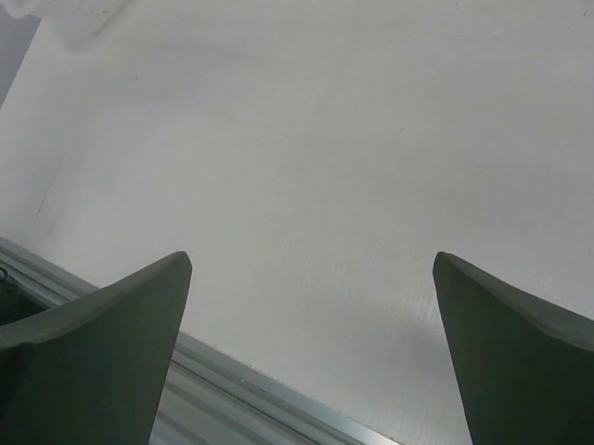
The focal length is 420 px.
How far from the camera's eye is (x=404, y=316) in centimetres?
35.4

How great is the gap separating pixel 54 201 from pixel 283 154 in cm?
35.5

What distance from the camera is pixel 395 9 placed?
428 mm

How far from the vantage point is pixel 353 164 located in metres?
0.406

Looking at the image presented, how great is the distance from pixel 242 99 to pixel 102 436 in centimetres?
43.8

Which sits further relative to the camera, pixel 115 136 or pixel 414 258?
pixel 115 136

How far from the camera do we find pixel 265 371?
1.305 feet

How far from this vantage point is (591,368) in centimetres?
6.4

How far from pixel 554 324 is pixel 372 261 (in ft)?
0.974

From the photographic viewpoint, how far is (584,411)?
6.5 cm

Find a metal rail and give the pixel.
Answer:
(257, 392)

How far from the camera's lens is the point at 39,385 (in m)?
0.072

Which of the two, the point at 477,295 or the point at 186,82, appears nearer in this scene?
the point at 477,295

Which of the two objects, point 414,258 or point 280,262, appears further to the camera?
point 280,262

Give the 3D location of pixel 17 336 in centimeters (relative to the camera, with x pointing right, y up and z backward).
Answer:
(-5.0, -2.0, -7.7)

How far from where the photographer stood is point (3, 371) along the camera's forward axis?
0.063 metres

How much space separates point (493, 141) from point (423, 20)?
15.1 cm

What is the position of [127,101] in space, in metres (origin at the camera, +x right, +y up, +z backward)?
(-0.229, 0.165, -0.576)
